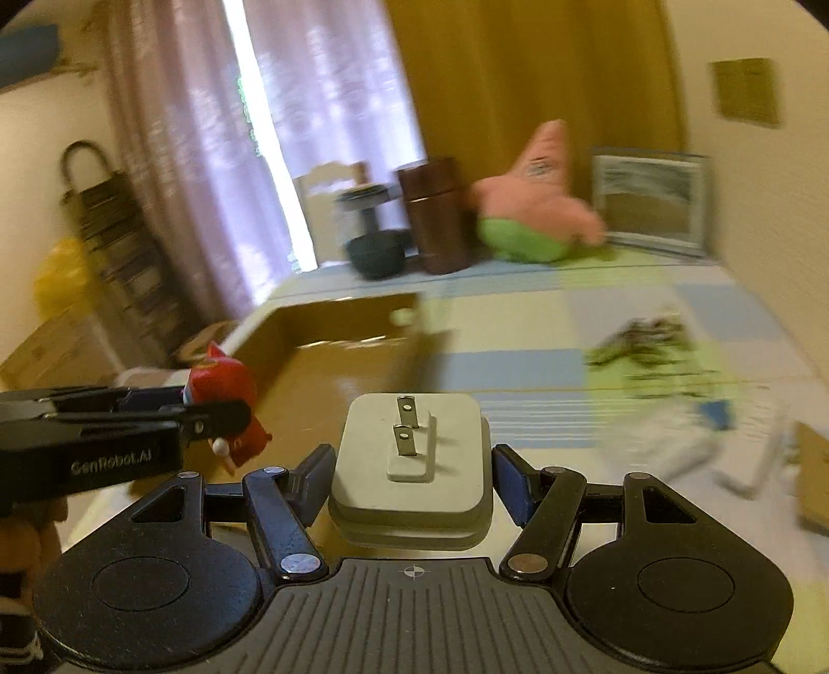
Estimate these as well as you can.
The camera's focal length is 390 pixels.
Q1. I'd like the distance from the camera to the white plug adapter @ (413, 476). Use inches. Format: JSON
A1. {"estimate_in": 5}

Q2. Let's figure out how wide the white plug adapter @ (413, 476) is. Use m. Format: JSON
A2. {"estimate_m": 0.05}

